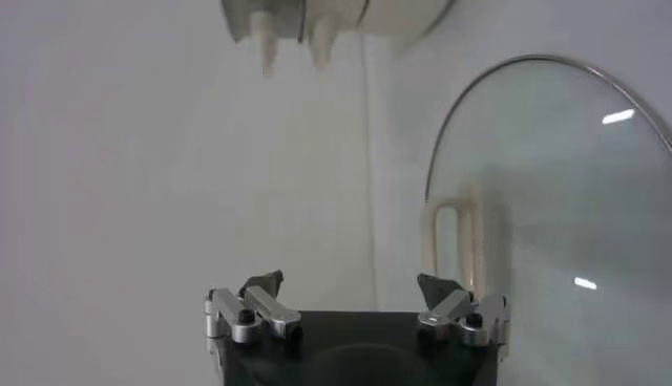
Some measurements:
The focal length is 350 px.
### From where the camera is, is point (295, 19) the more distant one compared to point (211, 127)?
no

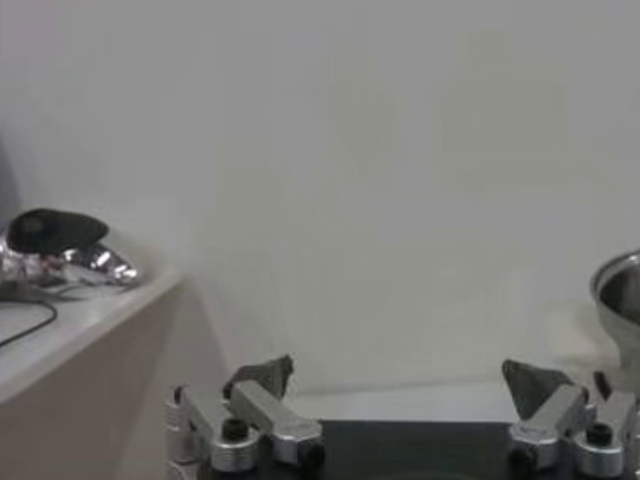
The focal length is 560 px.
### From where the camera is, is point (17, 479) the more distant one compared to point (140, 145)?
yes

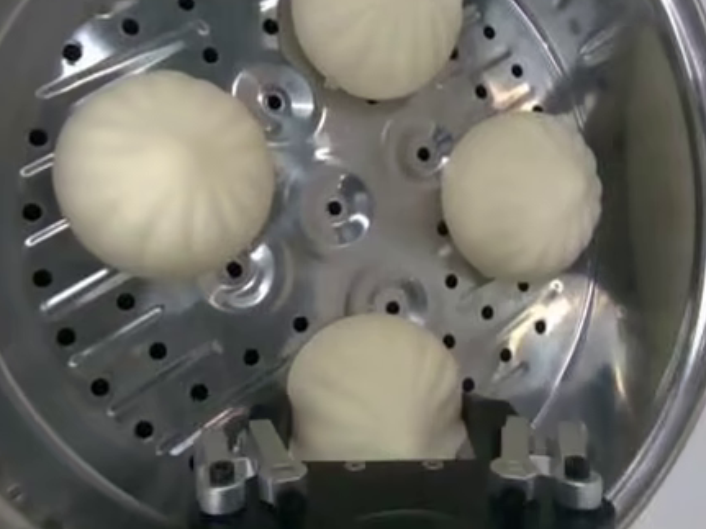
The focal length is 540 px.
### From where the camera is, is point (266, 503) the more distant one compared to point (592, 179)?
no

